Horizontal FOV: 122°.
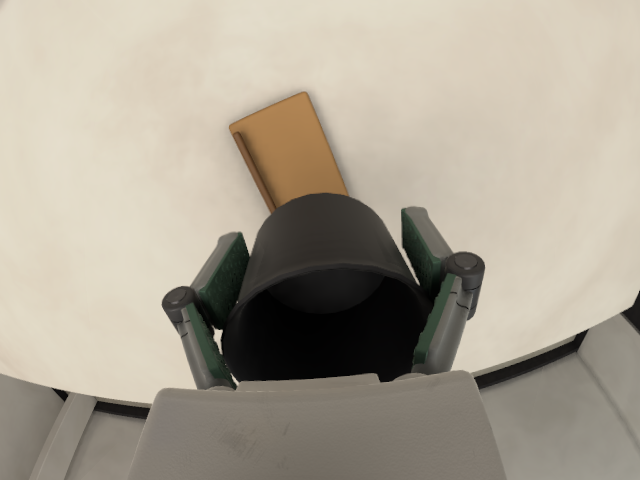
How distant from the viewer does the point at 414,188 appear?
0.338 meters

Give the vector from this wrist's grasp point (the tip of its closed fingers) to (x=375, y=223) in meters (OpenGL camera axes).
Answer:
(0.028, 0.010, 0.007)

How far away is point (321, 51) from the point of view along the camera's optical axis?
26.5cm

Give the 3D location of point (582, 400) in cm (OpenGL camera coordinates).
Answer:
(188.4, -115.2, -133.8)

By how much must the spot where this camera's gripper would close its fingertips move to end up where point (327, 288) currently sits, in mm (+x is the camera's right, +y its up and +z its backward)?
(4, -31, -38)

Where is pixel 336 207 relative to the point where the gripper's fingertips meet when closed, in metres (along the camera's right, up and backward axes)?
(0.008, 0.018, 0.008)

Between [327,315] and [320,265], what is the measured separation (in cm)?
11.6

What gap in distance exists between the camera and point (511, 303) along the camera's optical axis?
437 millimetres

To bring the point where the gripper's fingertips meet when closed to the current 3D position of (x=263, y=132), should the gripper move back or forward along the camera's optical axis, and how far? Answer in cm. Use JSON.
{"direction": "forward", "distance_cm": 13.3}

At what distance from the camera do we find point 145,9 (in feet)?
0.730

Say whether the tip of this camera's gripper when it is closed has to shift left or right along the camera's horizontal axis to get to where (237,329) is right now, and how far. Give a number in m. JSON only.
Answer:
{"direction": "left", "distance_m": 0.036}

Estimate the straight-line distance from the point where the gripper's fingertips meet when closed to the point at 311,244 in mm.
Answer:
42

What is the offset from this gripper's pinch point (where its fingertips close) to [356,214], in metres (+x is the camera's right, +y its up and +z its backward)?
(0.018, 0.014, 0.010)

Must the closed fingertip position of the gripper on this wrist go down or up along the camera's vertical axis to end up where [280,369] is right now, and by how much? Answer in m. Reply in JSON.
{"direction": "down", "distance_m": 0.069}

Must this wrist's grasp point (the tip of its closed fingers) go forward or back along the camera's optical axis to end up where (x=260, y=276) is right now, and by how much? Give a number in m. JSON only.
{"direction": "back", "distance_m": 0.044}

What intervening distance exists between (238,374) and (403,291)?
0.317 ft

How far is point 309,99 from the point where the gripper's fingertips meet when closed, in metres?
0.187

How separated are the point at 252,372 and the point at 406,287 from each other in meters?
0.090

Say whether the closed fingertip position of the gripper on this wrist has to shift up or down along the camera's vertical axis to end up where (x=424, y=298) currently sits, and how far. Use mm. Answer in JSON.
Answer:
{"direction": "down", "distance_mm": 21}

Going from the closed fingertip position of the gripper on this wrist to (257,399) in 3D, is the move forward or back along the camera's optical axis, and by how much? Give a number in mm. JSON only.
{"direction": "back", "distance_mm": 101}
